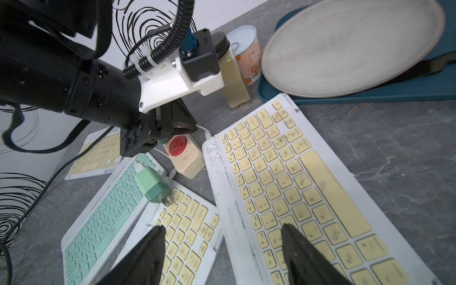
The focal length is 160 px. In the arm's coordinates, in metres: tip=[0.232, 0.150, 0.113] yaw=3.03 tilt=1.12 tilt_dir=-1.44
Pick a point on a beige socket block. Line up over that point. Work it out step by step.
Beige socket block: pixel (183, 158)
Where the gripper would land: (265, 244)
Error right in the image ≈ -0.108 m
Error up in the image ≈ 0.110 m
Image right, in the arm's axes = (cos(yaw), sin(yaw)) = (cos(3.03), sin(3.03)) = (-0.994, 0.111)
Image up, in the arm's axes = (-sin(yaw), cos(yaw)) = (-0.111, -0.994)
Move = error right × image right + error up × image up = -0.108 × (-0.994, 0.111) + 0.110 × (-0.111, -0.994) = (0.095, -0.121) m
Goal = tip + move = (0.232, 0.150) + (0.095, -0.121) = (0.327, 0.029) m
Distance to move = √(0.095² + (-0.121)²) = 0.154 m
Lined up to begin with (within 0.02 m)? 0.154 ≥ 0.02, so no
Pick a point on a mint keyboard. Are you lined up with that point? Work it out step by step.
Mint keyboard: pixel (103, 216)
Where the gripper would land: (265, 244)
Error right in the image ≈ -0.312 m
Error up in the image ≈ 0.051 m
Image right, in the arm's axes = (cos(yaw), sin(yaw)) = (cos(3.03), sin(3.03)) = (-0.994, 0.111)
Image up, in the arm's axes = (-sin(yaw), cos(yaw)) = (-0.111, -0.994)
Move = error right × image right + error up × image up = -0.312 × (-0.994, 0.111) + 0.051 × (-0.111, -0.994) = (0.304, -0.085) m
Goal = tip + move = (0.232, 0.150) + (0.304, -0.085) = (0.536, 0.065) m
Distance to move = √(0.304² + (-0.085)²) = 0.316 m
Lined up (within 0.02 m)? 0.316 ≥ 0.02, so no
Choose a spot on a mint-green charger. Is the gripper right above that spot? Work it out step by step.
Mint-green charger: pixel (152, 184)
Where the gripper would land: (265, 244)
Error right in the image ≈ -0.138 m
Error up in the image ≈ 0.068 m
Image right, in the arm's axes = (cos(yaw), sin(yaw)) = (cos(3.03), sin(3.03)) = (-0.994, 0.111)
Image up, in the arm's axes = (-sin(yaw), cos(yaw)) = (-0.111, -0.994)
Move = error right × image right + error up × image up = -0.138 × (-0.994, 0.111) + 0.068 × (-0.111, -0.994) = (0.130, -0.083) m
Goal = tip + move = (0.232, 0.150) + (0.130, -0.083) = (0.362, 0.067) m
Distance to move = √(0.130² + (-0.083)²) = 0.154 m
Lined up (within 0.02 m)? 0.154 ≥ 0.02, so no
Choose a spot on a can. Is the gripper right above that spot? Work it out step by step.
Can: pixel (252, 58)
Where the gripper would land: (265, 244)
Error right in the image ≈ 0.025 m, ignoring height (the point only appears left of the landing spot because of the viewpoint)
Error up in the image ≈ 0.247 m
Image right, in the arm's axes = (cos(yaw), sin(yaw)) = (cos(3.03), sin(3.03)) = (-0.994, 0.111)
Image up, in the arm's axes = (-sin(yaw), cos(yaw)) = (-0.111, -0.994)
Move = error right × image right + error up × image up = 0.025 × (-0.994, 0.111) + 0.247 × (-0.111, -0.994) = (-0.052, -0.243) m
Goal = tip + move = (0.232, 0.150) + (-0.052, -0.243) = (0.180, -0.093) m
Distance to move = √((-0.052)² + (-0.243)²) = 0.249 m
Lined up (within 0.02 m)? 0.249 ≥ 0.02, so no
